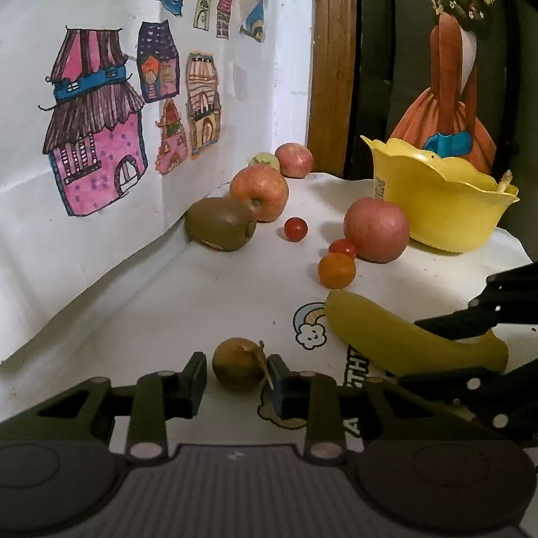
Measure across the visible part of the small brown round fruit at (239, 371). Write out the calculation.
Physical size ≈ 3.0 cm
Opposite edges: (239, 337), (239, 392)
Size in pixels = 392 - 337 = 55 px
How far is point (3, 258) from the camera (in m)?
0.110
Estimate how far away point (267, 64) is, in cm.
41.4
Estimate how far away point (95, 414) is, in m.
0.075
